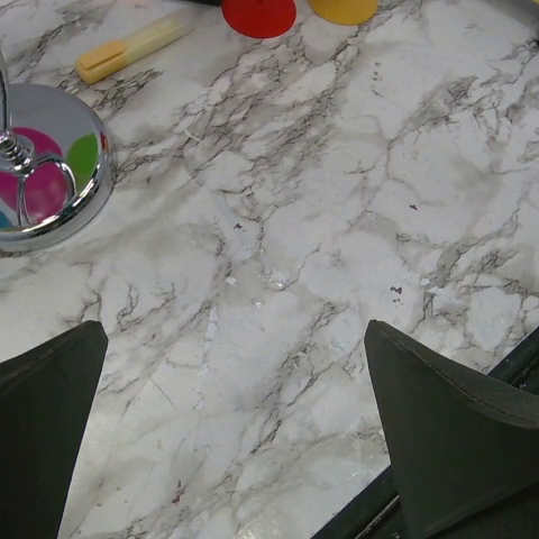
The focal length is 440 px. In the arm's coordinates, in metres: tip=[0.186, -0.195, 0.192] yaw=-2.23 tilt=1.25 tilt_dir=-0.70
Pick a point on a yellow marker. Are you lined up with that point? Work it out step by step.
Yellow marker: at (115, 55)
Where the gripper would land if it went straight down: (222, 391)
Gap right in the picture ≈ -0.103 m
Gap up in the picture ≈ 0.286 m
Picture right, in the arm's axes = (cos(yaw), sin(yaw)) = (cos(-2.23), sin(-2.23)) = (-0.612, -0.790)
Picture up, in the arm's axes = (-sin(yaw), cos(yaw)) = (0.790, -0.612)
Move = gap right × picture right + gap up × picture up = -0.103 × (-0.612, -0.790) + 0.286 × (0.790, -0.612) = (0.289, -0.094) m
Goal = tip + move = (0.186, -0.195) + (0.289, -0.094) = (0.475, -0.289) m
Length of the move = √(0.289² + (-0.094)²) = 0.304 m
Lined up (within 0.02 m)? 0.304 ≥ 0.02, so no
